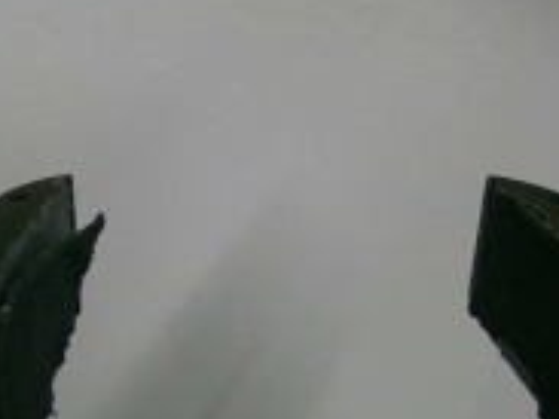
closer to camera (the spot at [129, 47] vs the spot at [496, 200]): the spot at [496, 200]
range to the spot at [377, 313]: 20.2 centimeters
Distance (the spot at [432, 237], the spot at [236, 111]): 7.7 centimeters
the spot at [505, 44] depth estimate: 28.6 centimeters
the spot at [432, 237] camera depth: 22.3 centimeters
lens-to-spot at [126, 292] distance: 18.3 centimeters
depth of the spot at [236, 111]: 22.7 centimeters
